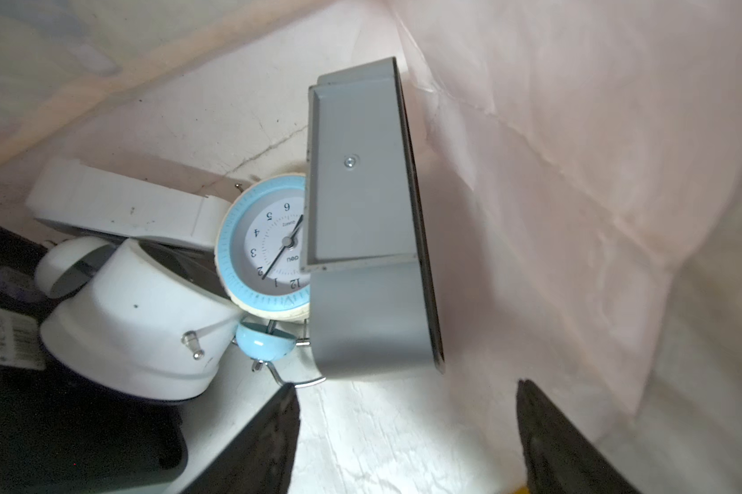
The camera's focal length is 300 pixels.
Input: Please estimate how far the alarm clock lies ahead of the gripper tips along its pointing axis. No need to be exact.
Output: 90 millimeters
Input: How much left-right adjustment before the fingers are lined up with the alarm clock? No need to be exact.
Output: left: 82 millimeters
